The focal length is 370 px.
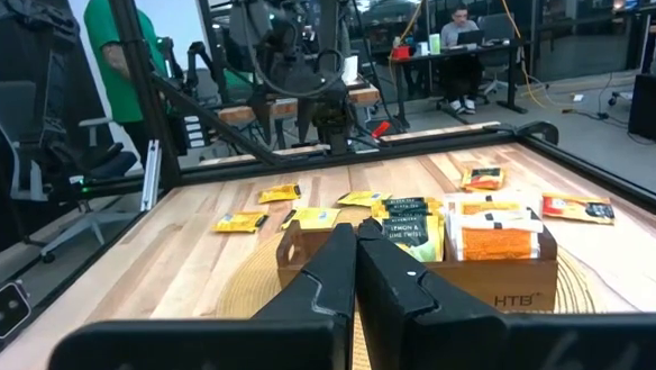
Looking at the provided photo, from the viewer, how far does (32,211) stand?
2.76 metres

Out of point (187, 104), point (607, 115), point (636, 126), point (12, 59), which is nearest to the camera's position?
point (187, 104)

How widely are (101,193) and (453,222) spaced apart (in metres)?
0.77

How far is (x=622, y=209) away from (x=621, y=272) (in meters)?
0.14

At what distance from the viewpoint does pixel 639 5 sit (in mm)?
3538

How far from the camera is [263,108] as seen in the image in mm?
568

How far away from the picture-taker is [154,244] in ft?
1.78

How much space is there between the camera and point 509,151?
27.91 inches

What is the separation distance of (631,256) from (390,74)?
444.4 cm

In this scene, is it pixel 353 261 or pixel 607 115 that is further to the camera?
pixel 607 115

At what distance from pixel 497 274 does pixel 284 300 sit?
28.8 centimetres

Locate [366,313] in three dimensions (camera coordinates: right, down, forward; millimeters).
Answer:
(9, 30, 87)

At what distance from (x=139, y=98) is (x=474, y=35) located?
393.6 centimetres

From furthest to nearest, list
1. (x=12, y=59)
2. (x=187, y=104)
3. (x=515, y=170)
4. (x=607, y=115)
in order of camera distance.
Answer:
1. (x=607, y=115)
2. (x=12, y=59)
3. (x=187, y=104)
4. (x=515, y=170)

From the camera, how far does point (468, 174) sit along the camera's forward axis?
61.4 cm

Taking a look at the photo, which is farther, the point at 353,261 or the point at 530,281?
the point at 530,281

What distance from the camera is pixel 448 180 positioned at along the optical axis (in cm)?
61.5

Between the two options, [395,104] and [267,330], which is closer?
[267,330]

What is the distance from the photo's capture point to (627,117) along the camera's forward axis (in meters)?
3.41

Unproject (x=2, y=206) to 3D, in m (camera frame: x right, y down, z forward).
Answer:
(-2.289, 0.151, 2.526)

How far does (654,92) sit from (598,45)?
6.064 ft

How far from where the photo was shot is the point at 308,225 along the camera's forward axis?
20.31 inches

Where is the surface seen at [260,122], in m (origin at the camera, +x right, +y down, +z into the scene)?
(-0.108, -0.100, 0.582)
